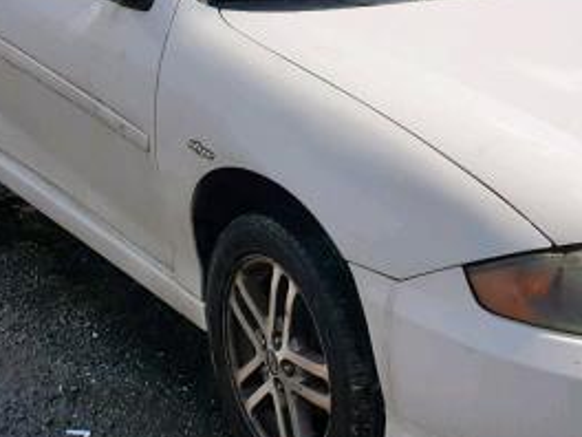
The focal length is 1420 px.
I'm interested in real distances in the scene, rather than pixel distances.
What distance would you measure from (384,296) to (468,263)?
0.21 meters

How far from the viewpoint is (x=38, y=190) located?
4.46 meters

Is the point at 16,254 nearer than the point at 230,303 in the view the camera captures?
No

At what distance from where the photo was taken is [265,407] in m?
3.47

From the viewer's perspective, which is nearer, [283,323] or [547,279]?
[547,279]

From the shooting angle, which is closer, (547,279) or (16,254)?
(547,279)

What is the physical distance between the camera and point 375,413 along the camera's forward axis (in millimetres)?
3022

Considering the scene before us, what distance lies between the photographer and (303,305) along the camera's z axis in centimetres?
319

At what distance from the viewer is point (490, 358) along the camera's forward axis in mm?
2668

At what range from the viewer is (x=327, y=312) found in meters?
3.04

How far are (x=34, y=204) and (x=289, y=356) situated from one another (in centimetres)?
154

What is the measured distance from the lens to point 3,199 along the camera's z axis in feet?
18.1

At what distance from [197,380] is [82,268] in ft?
3.16

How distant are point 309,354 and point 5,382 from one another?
121cm

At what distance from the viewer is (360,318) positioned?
302 cm

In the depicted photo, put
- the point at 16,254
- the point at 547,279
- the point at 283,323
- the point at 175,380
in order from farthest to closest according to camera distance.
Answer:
the point at 16,254 → the point at 175,380 → the point at 283,323 → the point at 547,279

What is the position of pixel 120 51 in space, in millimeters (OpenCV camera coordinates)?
(-445, -437, 3787)

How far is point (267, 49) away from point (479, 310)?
3.22ft

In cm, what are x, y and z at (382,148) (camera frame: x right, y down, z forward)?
(19, -14, 296)

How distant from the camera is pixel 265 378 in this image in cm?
341

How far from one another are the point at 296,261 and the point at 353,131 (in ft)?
1.02

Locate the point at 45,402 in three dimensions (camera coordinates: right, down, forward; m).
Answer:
(-0.66, 0.50, 3.97)

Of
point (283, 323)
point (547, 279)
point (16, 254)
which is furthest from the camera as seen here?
point (16, 254)
